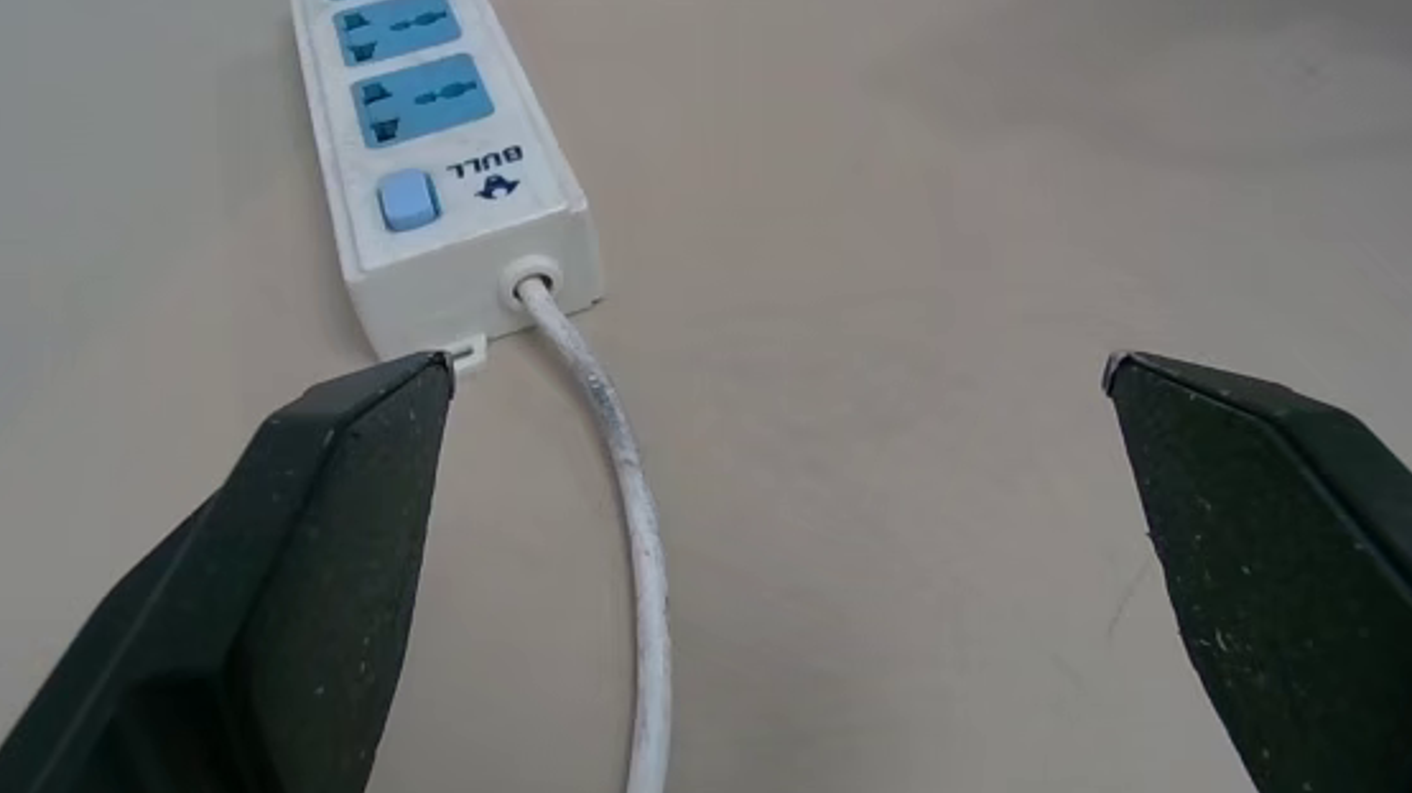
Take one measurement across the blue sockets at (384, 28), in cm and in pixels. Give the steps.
True size ≈ 3.2 cm
Opposite edges: (339, 41), (452, 11)
Size in pixels = √((452 − 339)² + (41 − 11)²) = 117 px
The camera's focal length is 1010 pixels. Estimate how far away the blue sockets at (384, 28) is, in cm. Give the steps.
Depth = focal length × true size ÷ size in pixels = 1010 × 3.2 ÷ 117 = 27.6 cm
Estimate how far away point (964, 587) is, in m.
0.19
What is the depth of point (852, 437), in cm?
21.4
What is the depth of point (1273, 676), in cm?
7.5
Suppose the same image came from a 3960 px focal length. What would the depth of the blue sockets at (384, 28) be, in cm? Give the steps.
Depth = focal length × true size ÷ size in pixels = 3960 × 3.2 ÷ 117 = 108.3 cm
